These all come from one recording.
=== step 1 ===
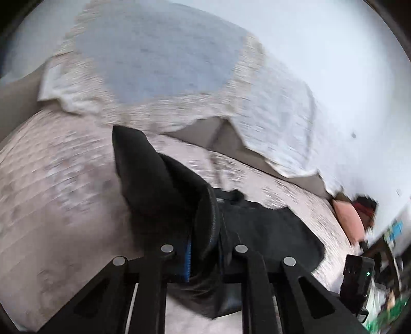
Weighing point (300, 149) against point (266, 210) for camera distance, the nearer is point (266, 210).
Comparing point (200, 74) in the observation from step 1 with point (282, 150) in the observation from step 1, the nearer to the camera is point (200, 74) in the observation from step 1.
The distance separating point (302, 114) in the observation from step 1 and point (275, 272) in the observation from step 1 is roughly seventy-eight centimetres.
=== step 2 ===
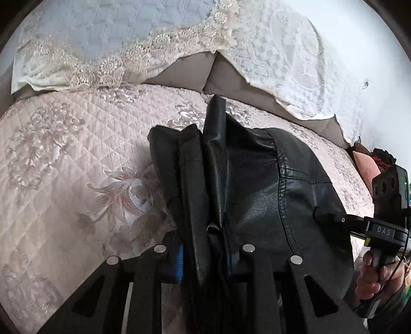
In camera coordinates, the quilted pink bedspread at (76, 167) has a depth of sixteen centimetres.
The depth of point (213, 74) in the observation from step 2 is forty-five centimetres.
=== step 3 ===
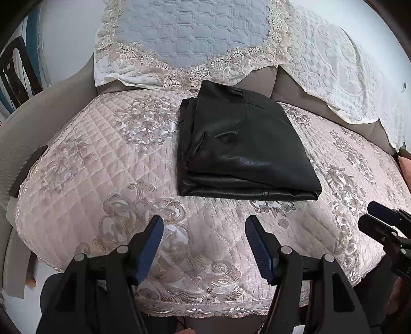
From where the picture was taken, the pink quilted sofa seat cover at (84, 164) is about twenty-one centimetres away.
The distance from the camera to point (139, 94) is forty-four centimetres.
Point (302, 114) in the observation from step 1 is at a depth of sixty-three centimetres.
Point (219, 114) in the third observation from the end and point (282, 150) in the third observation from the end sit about thirty-four centimetres from each other.
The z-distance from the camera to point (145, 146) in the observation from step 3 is twenty-six centimetres.
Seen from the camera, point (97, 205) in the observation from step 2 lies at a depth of fourteen centimetres.
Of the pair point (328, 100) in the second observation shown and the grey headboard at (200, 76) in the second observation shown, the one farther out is point (328, 100) in the second observation shown.
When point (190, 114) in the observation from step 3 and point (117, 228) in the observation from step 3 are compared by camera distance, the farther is point (190, 114) in the observation from step 3.
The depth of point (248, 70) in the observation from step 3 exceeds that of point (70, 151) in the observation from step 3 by twenty-one centimetres.
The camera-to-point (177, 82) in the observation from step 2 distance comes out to forty-two centimetres.
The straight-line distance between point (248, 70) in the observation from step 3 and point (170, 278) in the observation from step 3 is fifty-six centimetres.
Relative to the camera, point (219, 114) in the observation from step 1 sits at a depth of fifty-three centimetres.
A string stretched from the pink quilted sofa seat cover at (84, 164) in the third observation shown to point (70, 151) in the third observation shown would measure seven centimetres.
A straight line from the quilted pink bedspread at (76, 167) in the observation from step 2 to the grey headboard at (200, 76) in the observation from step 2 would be forty-two centimetres long.
